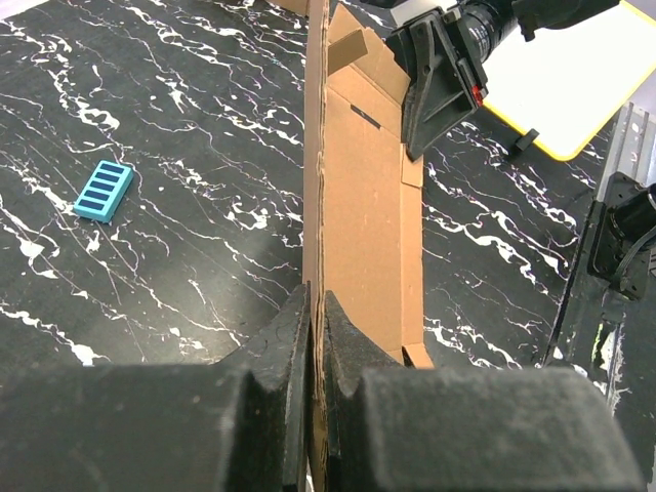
1. If the small blue striped block at (96, 204) were slid straight up to the top edge of the photo, would it still be in the right half?
A. no B. yes
A
2. If I tell the robot to shift its gripper rightward in the camera frame, will that help it reach the small blue striped block at (96, 204)?
A. yes B. no
B
